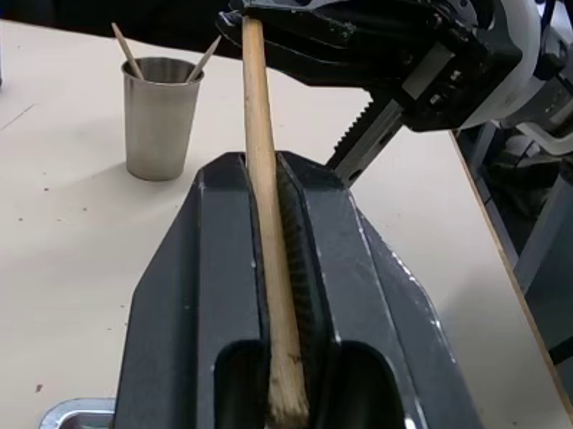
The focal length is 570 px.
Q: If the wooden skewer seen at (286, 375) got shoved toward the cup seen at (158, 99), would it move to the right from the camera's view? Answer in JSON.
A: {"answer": "no"}
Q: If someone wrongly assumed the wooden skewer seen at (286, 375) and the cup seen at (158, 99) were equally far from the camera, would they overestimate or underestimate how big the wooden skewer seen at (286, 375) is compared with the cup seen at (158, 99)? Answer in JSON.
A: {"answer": "overestimate"}
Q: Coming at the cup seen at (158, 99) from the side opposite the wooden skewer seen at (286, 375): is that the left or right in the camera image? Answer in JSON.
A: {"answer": "left"}
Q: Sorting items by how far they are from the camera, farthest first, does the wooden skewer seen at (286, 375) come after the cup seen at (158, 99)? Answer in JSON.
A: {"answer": "yes"}
